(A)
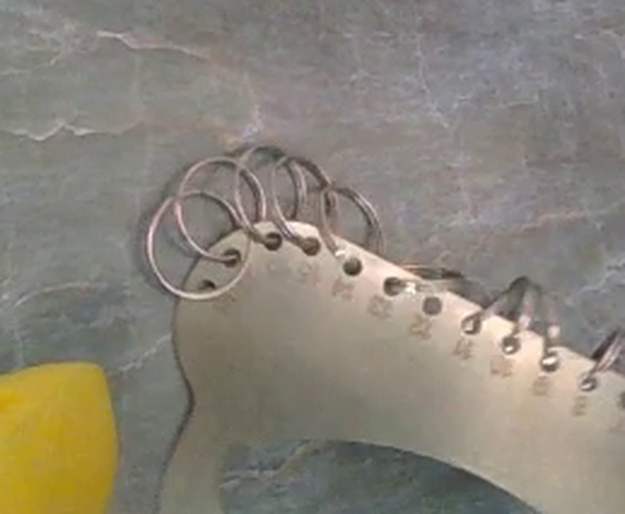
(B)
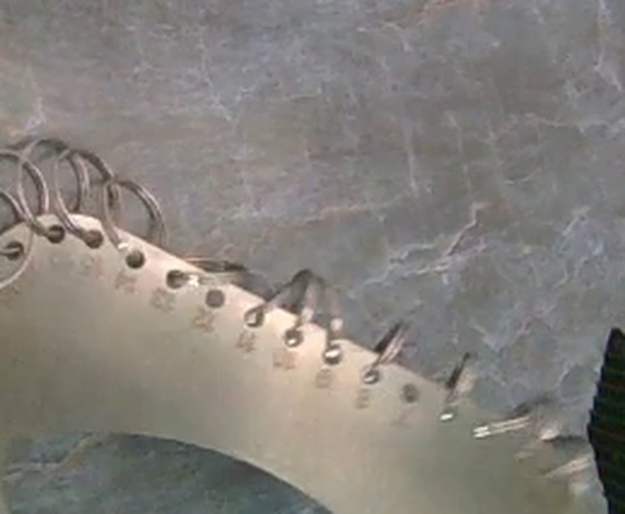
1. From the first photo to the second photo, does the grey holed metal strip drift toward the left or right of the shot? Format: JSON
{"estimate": "left"}
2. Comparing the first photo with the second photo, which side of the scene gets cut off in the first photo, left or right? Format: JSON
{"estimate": "right"}
